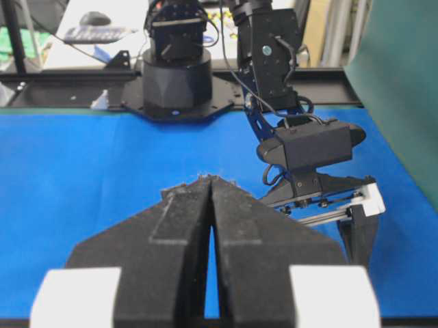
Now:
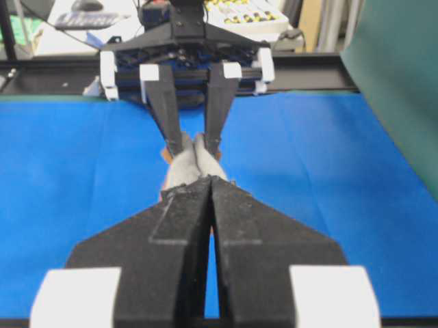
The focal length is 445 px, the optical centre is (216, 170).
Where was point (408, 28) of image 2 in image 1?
[412, 44]
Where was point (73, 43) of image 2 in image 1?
[81, 57]
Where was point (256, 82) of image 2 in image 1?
moved
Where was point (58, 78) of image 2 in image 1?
[66, 92]
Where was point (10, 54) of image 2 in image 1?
[20, 67]
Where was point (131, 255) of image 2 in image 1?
on the gripper
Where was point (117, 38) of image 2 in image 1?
[124, 52]
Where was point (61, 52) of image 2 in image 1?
[70, 66]
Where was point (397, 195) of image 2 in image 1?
[401, 208]
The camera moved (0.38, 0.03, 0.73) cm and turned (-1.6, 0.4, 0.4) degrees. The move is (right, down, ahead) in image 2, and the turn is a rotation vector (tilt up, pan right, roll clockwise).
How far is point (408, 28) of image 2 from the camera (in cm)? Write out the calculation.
Match in image 1: (412, 44)
Lens distortion: small
Corrected for the turn = (412, 44) rotated by (1.6, -0.4, -0.4) degrees = (409, 30)
Disparity in y = 30 - 28 = 2 px, too small to triangulate
Depth by eye: about 66.9 cm
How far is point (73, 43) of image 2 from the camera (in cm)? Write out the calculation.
Match in image 1: (81, 57)
Lens distortion: small
Corrected for the turn = (81, 57) rotated by (1.6, -0.4, -0.4) degrees = (76, 44)
Disparity in x = 76 - 73 = 3 px, too small to triangulate
Depth by eye: about 106.0 cm
